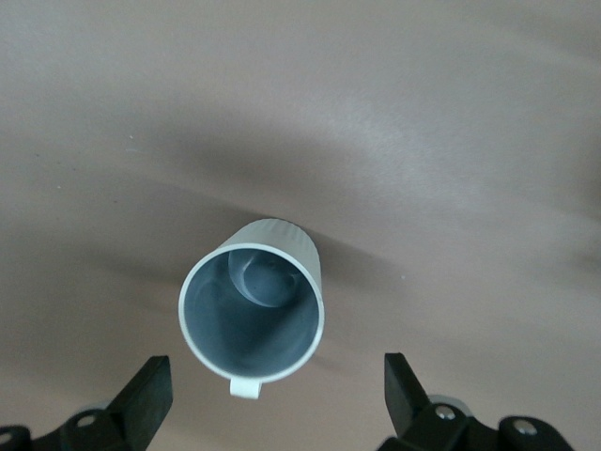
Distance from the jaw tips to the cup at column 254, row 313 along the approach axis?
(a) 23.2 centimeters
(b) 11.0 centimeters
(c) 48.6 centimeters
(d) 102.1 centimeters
(b) 11.0 centimeters
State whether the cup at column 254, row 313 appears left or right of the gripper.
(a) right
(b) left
(b) left
